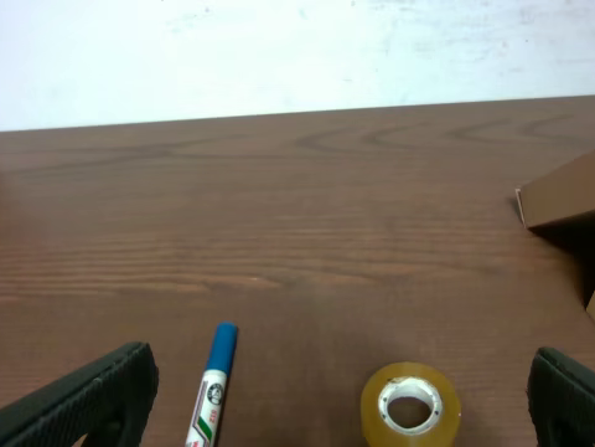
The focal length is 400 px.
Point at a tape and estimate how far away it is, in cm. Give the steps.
Pixel: (405, 379)
Endpoints: (361, 404), (460, 404)
Size in pixels = 460 - 361 = 99 px
Actual size ≈ 5.6 cm
Distance = focal length · actual size / size in pixels = 400 · 5.6 / 99 = 22.6 cm
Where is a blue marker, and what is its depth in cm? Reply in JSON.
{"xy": [224, 343], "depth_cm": 27.3}
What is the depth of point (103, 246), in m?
0.384
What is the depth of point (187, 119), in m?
0.609
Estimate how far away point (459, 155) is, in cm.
47.7
